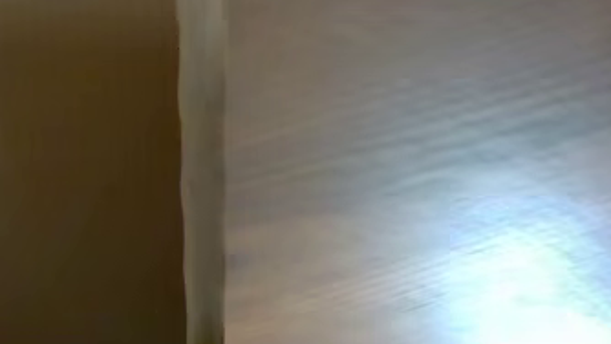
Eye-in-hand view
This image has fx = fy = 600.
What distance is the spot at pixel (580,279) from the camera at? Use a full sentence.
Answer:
The spot at pixel (580,279) has a depth from the camera of 22.7 cm.
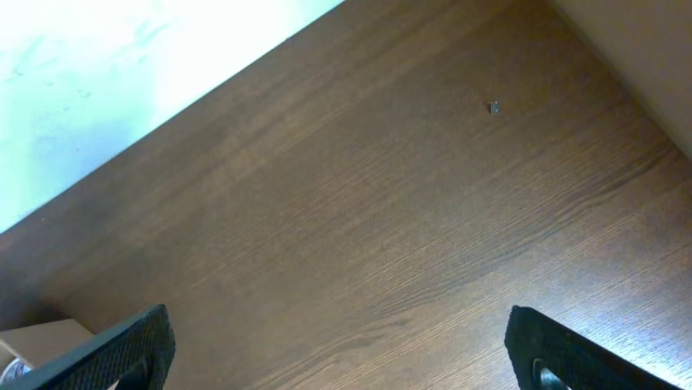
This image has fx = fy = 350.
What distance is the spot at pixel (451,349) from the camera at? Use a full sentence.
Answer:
The spot at pixel (451,349) has a depth from the camera of 40.9 cm.
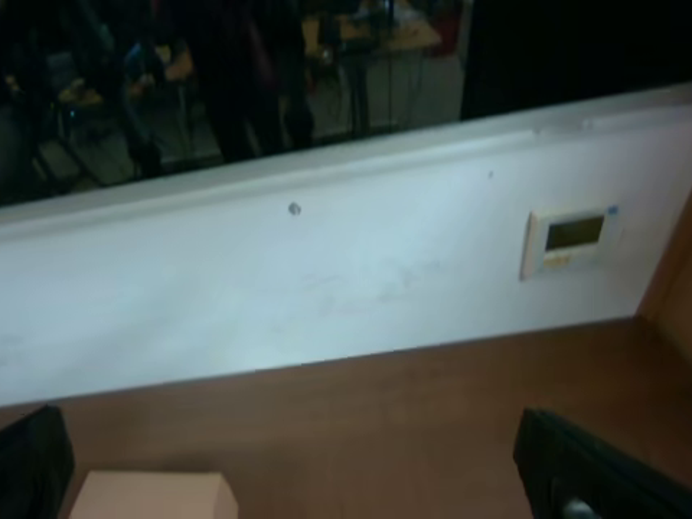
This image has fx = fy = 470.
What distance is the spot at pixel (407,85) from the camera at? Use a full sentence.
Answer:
The spot at pixel (407,85) has a depth from the camera of 63.7 cm.
